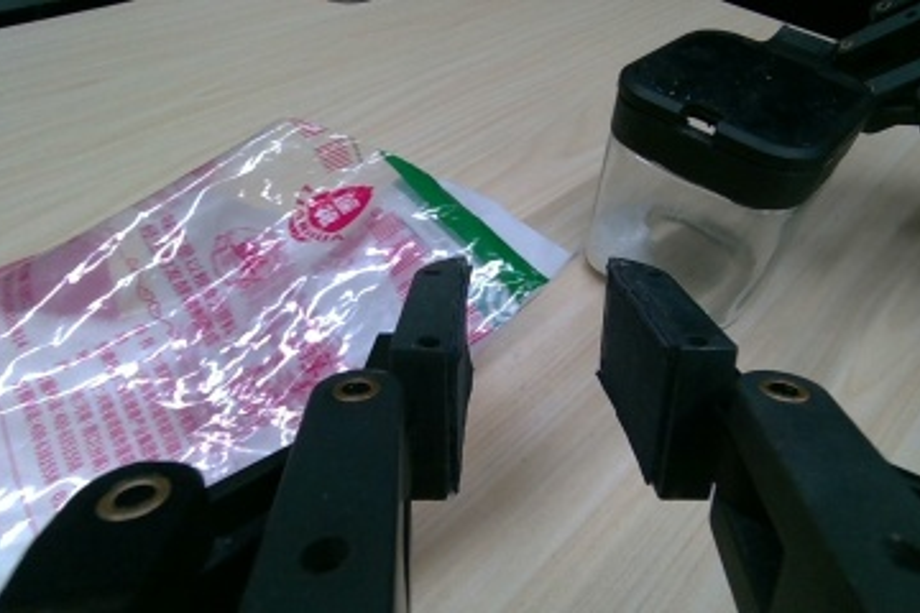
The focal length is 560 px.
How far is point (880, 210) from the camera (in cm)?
29.5
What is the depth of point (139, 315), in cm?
16.3
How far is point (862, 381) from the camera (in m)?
0.219
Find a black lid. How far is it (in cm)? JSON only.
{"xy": [737, 111], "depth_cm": 17.8}
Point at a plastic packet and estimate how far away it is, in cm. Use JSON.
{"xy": [157, 338], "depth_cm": 16.2}
